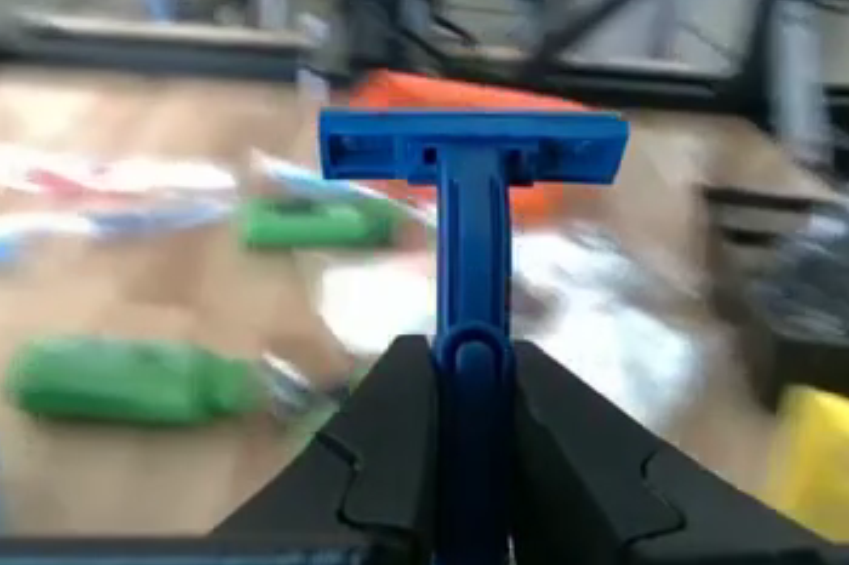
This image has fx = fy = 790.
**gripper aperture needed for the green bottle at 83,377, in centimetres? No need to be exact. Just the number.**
4

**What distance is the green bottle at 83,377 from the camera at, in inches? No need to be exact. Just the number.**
13

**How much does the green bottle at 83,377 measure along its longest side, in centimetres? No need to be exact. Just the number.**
11

